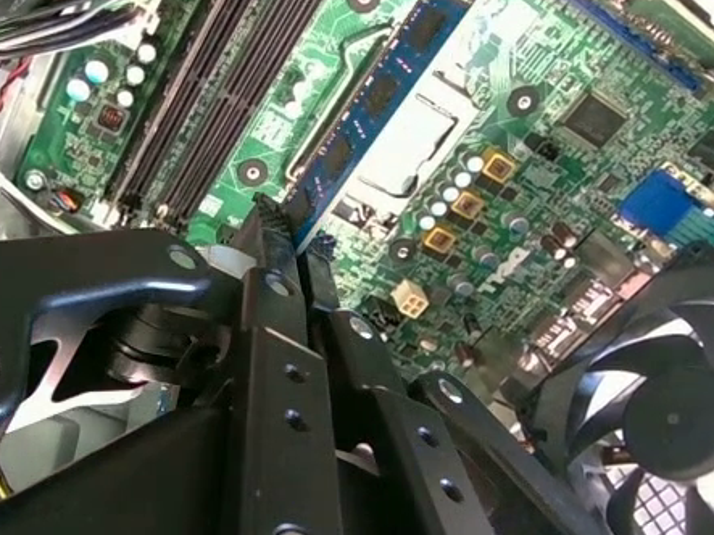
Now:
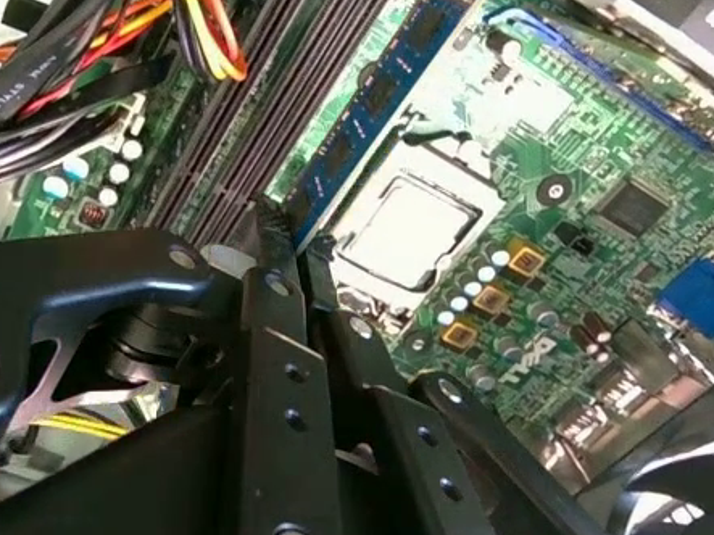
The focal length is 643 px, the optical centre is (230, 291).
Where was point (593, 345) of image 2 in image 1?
[561, 250]
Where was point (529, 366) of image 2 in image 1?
[504, 276]
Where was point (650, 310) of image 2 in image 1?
[612, 220]
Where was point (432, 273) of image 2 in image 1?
[414, 178]
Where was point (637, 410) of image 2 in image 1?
[604, 316]
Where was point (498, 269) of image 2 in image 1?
[474, 176]
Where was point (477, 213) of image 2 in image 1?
[454, 121]
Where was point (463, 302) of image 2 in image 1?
[442, 207]
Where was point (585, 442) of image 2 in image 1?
[557, 350]
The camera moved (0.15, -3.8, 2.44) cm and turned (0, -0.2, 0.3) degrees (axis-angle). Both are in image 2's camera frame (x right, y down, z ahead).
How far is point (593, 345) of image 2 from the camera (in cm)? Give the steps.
In image 1: (561, 250)
Lens distortion: small
Corrected for the turn = (561, 250) rotated by (0, 0.2, -0.3) degrees = (564, 248)
Shift in y = 248 - 345 = -97 px
Pixels from centre = 248 - 291 = -43 px
Depth = (focal length × move down - pixels from centre × move ahead) / shift = (643 × (-3.8) - (-43) × 2.44) / (-97) = (-2443.4 - (-104.92)) / (-97) = -2338.48 / (-97) = 24.1 cm
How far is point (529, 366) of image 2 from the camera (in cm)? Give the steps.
In image 1: (504, 276)
Lens distortion: small
Corrected for the turn = (504, 276) rotated by (0, 0.2, -0.3) degrees = (507, 275)
Shift in y = 275 - 366 = -91 px
Pixels from centre = 275 - 291 = -16 px
Depth = (focal length × move down - pixels from centre × move ahead) / shift = (643 × (-3.8) - (-16) × 2.44) / (-91) = (-2443.4 - (-39.04)) / (-91) = -2404.36 / (-91) = 26.4 cm
